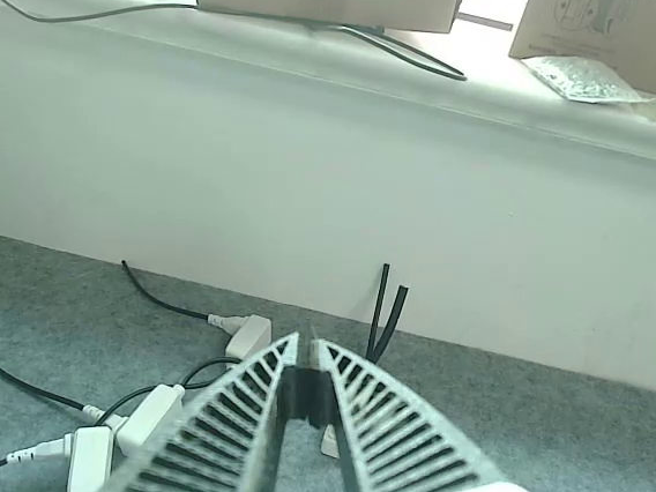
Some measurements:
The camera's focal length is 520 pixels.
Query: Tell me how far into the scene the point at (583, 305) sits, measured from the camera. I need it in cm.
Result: 46 cm
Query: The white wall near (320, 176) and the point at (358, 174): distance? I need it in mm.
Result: 33 mm
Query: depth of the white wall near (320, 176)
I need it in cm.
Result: 44 cm
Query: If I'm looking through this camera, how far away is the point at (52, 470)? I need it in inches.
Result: 14 in
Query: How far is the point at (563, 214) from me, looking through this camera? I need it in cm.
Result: 41 cm
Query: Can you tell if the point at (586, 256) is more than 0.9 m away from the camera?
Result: No
